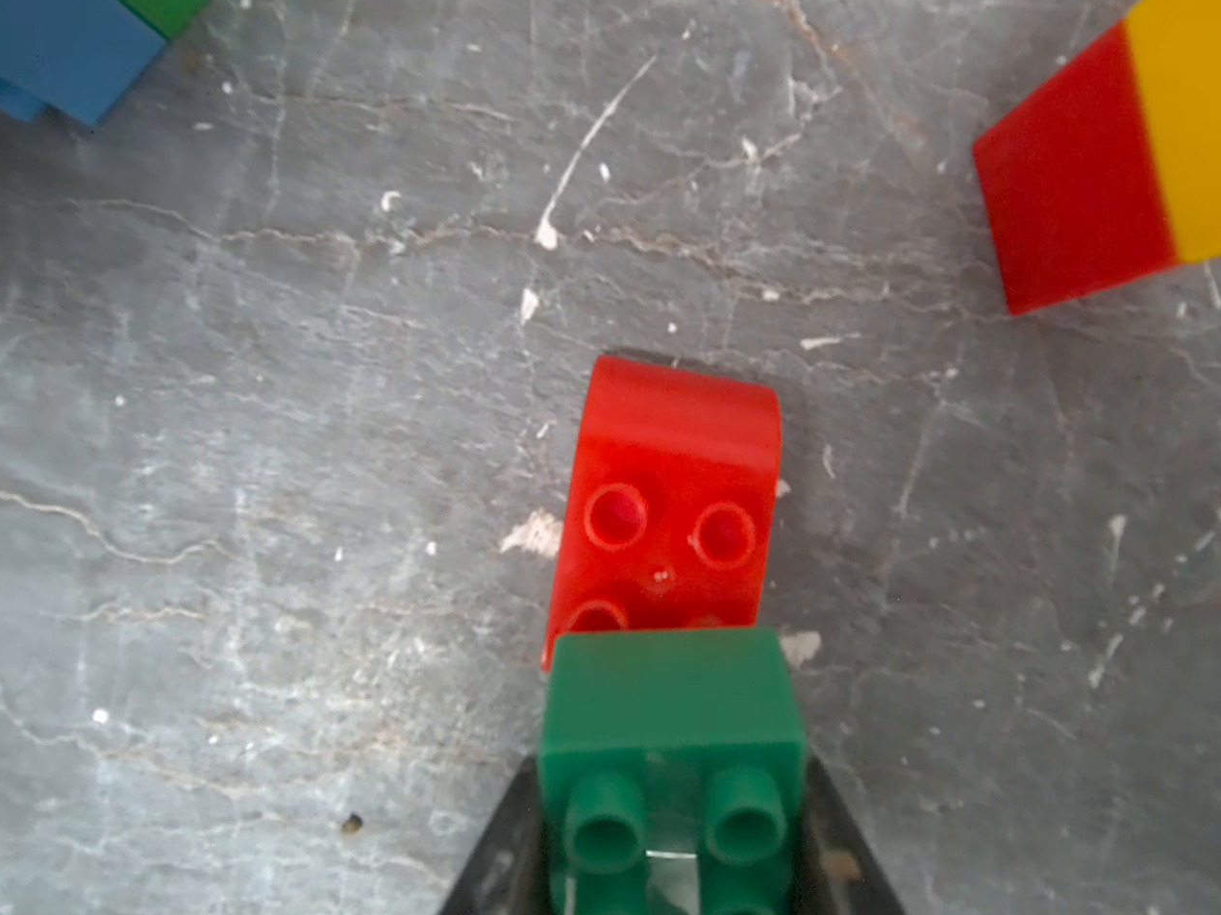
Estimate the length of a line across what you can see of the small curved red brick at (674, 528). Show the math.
Actual size: about 3.1 cm
Endpoints: (566, 511), (769, 544)
Size in pixels = sqrt((769 - 566)^2 + (544 - 511)^2) = 206 px
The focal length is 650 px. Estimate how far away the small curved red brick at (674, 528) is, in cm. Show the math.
Distance from the camera = focal length * actual size / size in pixels = 650 * 3.1 / 206 = 9.8 cm
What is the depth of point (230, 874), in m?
0.111
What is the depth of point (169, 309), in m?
0.112
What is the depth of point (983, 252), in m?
0.122
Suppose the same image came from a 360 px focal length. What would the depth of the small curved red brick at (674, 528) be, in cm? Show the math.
Distance from the camera = focal length * actual size / size in pixels = 360 * 3.1 / 206 = 5.4 cm
